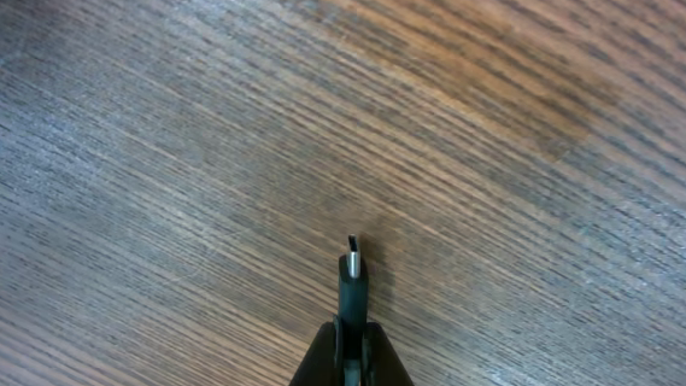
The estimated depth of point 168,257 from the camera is 106 mm.
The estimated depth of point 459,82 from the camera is 78 mm.
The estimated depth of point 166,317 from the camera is 114 mm.
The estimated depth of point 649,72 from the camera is 71 mm.
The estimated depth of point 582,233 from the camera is 84 mm.
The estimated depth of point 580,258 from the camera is 86 mm.
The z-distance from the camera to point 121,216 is 104 mm.
